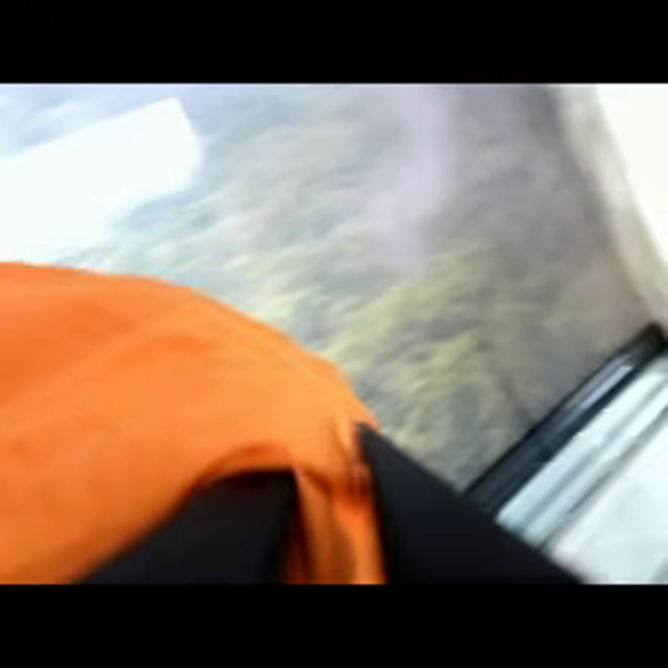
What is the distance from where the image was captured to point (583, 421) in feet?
1.752

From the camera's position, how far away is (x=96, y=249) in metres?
0.408

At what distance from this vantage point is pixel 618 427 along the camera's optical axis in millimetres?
547

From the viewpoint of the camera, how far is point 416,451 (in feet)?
1.530

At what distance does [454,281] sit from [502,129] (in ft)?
0.467

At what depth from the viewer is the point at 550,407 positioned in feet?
1.718

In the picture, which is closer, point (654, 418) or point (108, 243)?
point (108, 243)

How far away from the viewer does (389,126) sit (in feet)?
1.696

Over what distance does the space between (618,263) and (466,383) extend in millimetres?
194

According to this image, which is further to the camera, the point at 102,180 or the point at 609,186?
the point at 609,186

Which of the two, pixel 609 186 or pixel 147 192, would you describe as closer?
pixel 147 192

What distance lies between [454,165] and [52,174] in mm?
287

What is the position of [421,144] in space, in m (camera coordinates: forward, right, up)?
(0.526, 0.081, 0.148)

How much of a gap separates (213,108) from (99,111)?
0.072 meters

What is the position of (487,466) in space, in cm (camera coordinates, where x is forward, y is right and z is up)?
(48.9, 12.0, -8.3)

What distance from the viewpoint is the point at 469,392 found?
1.628 feet

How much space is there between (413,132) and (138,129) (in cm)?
20.2

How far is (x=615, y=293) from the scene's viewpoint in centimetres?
57.9

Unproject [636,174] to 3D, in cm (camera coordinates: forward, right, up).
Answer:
(60.2, 27.4, 14.4)

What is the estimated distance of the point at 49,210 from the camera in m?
0.402

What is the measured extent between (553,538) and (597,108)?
0.357 meters
